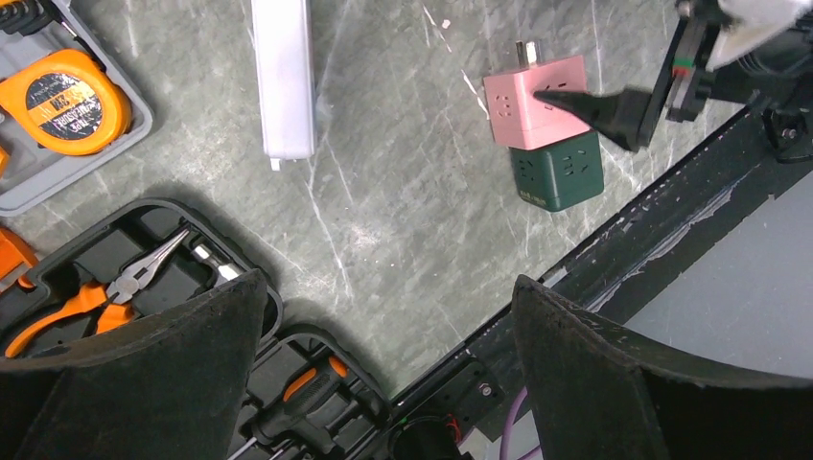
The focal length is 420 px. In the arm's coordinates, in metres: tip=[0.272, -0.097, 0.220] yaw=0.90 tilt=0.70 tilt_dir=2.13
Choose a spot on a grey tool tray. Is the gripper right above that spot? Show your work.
Grey tool tray: at (40, 172)
Spot straight below the gripper: (331, 194)
Gap right in the image ≈ -0.193 m
Gap up in the image ≈ 0.024 m
Image right, in the arm's axes = (cos(yaw), sin(yaw)) = (cos(0.90), sin(0.90)) = (0.622, 0.783)
Image up, in the arm's axes = (-sin(yaw), cos(yaw)) = (-0.783, 0.622)
Move = gap right × image right + gap up × image up = -0.193 × (0.622, 0.783) + 0.024 × (-0.783, 0.622) = (-0.139, -0.136) m
Goal = tip + move = (0.272, -0.097) + (-0.139, -0.136) = (0.133, -0.233) m
Distance to move = √((-0.139)² + (-0.136)²) = 0.194 m
Lined up (within 0.02 m)? 0.194 ≥ 0.02, so no
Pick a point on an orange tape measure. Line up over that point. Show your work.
Orange tape measure: at (63, 100)
Spot straight below the gripper: (331, 194)
Gap right in the image ≈ -0.168 m
Gap up in the image ≈ 0.070 m
Image right, in the arm's axes = (cos(yaw), sin(yaw)) = (cos(0.90), sin(0.90)) = (0.622, 0.783)
Image up, in the arm's axes = (-sin(yaw), cos(yaw)) = (-0.783, 0.622)
Move = gap right × image right + gap up × image up = -0.168 × (0.622, 0.783) + 0.070 × (-0.783, 0.622) = (-0.159, -0.088) m
Goal = tip + move = (0.272, -0.097) + (-0.159, -0.088) = (0.113, -0.185) m
Distance to move = √((-0.159)² + (-0.088)²) = 0.182 m
Lined up to begin with (within 0.02 m)? 0.182 ≥ 0.02, so no
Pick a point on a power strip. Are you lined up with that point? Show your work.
Power strip: at (278, 88)
Spot straight below the gripper: (331, 194)
Gap right in the image ≈ -0.037 m
Gap up in the image ≈ 0.075 m
Image right, in the arm's axes = (cos(yaw), sin(yaw)) = (cos(0.90), sin(0.90)) = (0.622, 0.783)
Image up, in the arm's axes = (-sin(yaw), cos(yaw)) = (-0.783, 0.622)
Move = gap right × image right + gap up × image up = -0.037 × (0.622, 0.783) + 0.075 × (-0.783, 0.622) = (-0.082, 0.018) m
Goal = tip + move = (0.272, -0.097) + (-0.082, 0.018) = (0.190, -0.079) m
Distance to move = √((-0.082)² + 0.018²) = 0.084 m
Lined up (within 0.02 m)? 0.084 ≥ 0.02, so no
